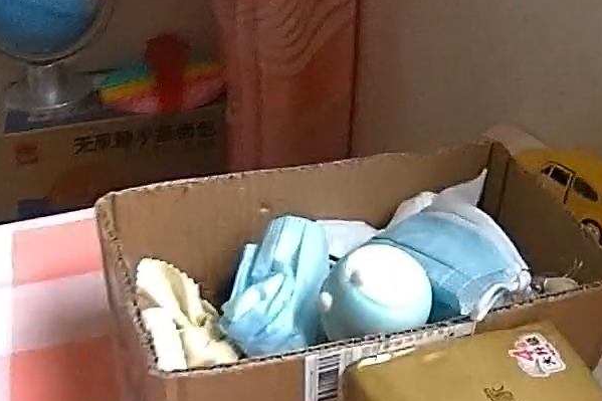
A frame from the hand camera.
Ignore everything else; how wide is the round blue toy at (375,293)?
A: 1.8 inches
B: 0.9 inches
A
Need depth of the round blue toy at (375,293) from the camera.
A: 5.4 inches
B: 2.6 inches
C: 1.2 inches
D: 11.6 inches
D
